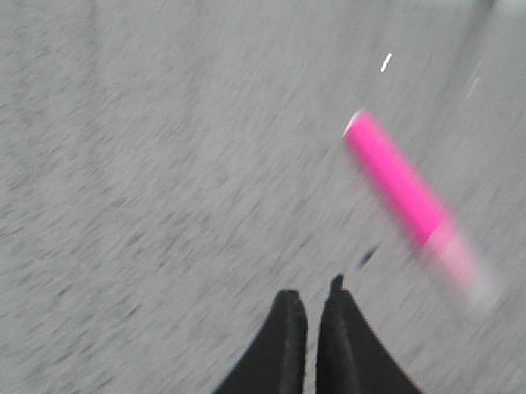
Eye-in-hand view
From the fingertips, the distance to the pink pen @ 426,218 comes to 13 centimetres.
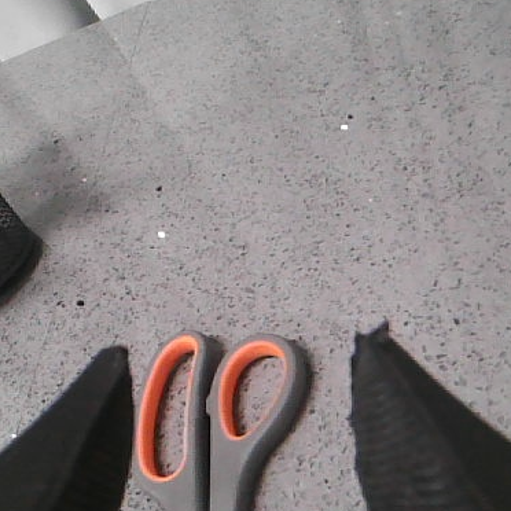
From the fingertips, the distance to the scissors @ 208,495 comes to 16 centimetres.
